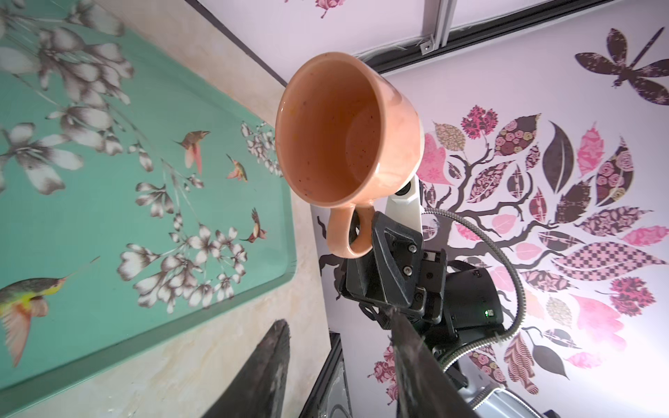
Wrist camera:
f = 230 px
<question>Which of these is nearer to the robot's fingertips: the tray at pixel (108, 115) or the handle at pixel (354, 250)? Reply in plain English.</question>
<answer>Between the handle and the tray, the end-of-arm tool is nearest to the handle.</answer>
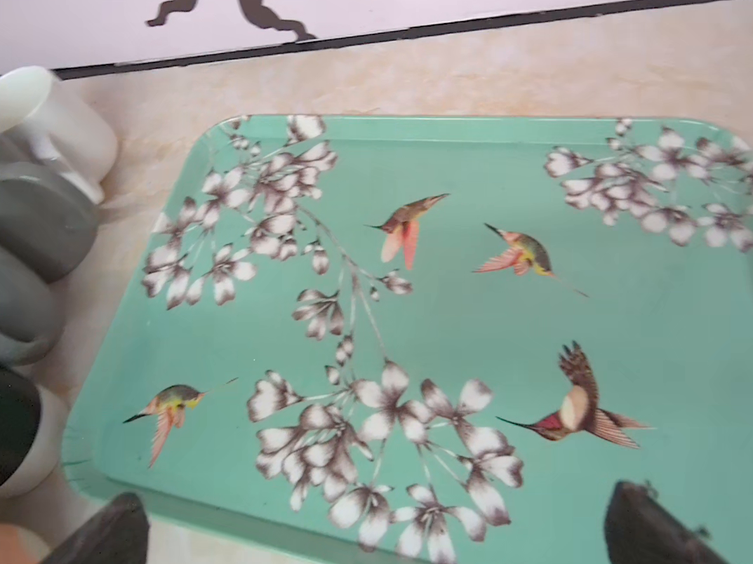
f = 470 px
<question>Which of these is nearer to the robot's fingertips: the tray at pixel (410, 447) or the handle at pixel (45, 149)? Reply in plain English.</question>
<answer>Between the handle at pixel (45, 149) and the tray, the end-of-arm tool is nearest to the tray.</answer>
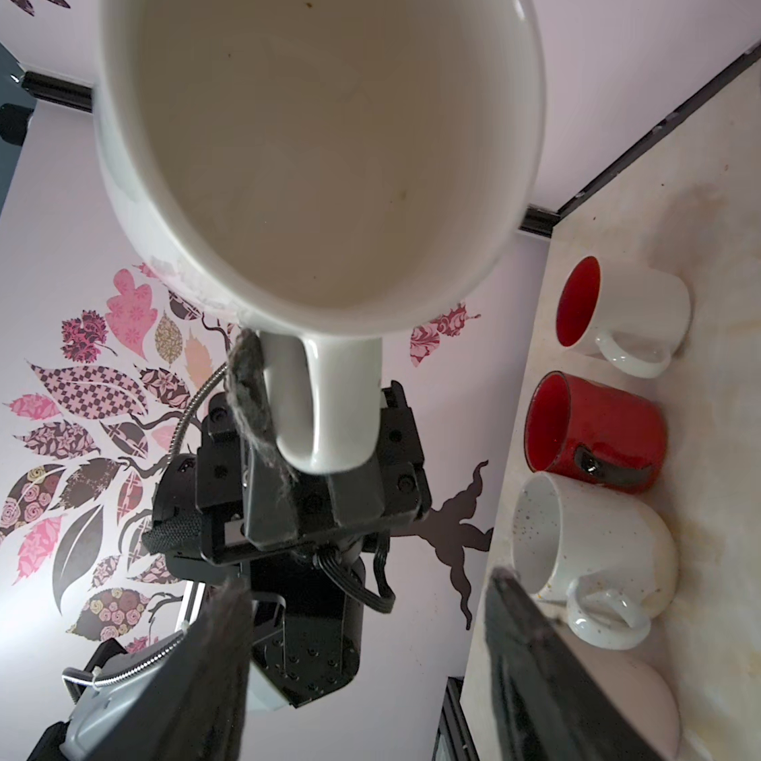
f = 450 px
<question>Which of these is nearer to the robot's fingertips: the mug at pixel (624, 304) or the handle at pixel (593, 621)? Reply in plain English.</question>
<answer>Between the handle at pixel (593, 621) and the mug at pixel (624, 304), the end-of-arm tool is nearest to the handle.</answer>
